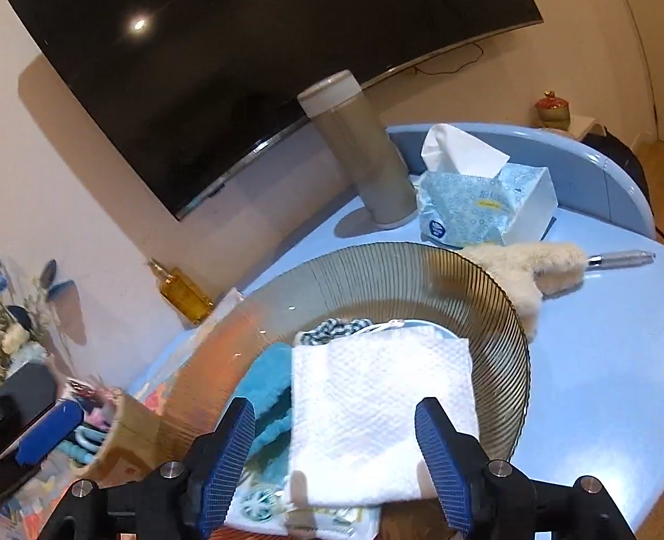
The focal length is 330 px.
teal cloth position in the image	(270, 369)
pixel of the folded white paper towel	(376, 411)
tall grey canister position in the image	(360, 151)
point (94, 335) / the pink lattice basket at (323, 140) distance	not found
